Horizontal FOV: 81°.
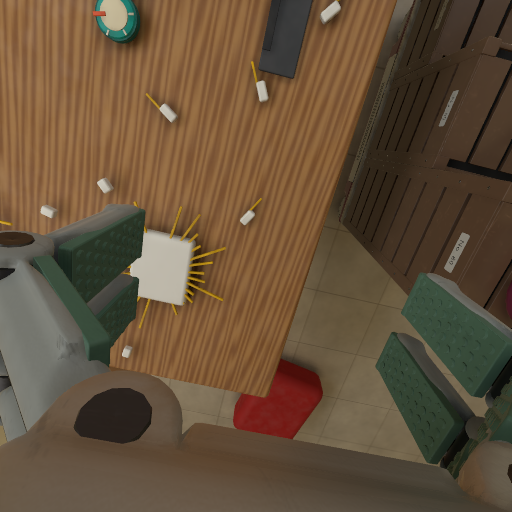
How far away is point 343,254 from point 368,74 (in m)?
0.959

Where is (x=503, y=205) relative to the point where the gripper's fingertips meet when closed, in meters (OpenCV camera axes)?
(0.371, -0.094, 0.327)

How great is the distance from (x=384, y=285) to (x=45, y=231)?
1.363 metres

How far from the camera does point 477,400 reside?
168.8 centimetres

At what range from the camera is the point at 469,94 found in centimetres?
60.3

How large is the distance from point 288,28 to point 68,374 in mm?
598

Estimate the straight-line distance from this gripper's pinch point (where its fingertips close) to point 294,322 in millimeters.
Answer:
1464

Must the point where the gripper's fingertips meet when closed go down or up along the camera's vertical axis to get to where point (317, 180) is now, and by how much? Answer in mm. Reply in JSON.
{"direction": "up", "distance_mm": 165}

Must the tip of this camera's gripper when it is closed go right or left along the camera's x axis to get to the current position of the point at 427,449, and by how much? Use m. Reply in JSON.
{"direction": "right", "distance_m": 0.050}

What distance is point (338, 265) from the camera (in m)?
1.420

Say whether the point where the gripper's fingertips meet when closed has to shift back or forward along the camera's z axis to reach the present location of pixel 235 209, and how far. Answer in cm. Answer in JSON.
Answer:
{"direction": "forward", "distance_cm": 48.1}

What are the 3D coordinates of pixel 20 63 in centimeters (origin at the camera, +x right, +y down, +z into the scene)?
(-41.7, -34.1, 52.7)

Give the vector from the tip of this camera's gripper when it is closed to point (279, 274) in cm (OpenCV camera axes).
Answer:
(4.5, 2.4, 53.0)

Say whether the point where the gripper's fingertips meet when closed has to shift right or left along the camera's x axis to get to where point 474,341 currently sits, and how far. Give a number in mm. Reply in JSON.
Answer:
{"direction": "right", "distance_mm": 59}

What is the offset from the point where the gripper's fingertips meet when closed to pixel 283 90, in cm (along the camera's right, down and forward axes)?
(4.2, -31.1, 40.1)

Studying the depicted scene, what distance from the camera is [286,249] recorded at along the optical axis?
2.087ft

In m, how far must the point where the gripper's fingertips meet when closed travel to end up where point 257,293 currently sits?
0.553

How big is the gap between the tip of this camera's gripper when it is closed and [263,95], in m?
0.491

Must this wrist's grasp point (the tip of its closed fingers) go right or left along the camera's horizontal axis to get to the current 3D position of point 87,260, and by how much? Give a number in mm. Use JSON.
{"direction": "left", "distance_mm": 52}

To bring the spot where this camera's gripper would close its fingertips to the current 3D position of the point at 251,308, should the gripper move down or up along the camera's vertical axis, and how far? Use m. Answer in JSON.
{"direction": "down", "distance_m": 0.105}
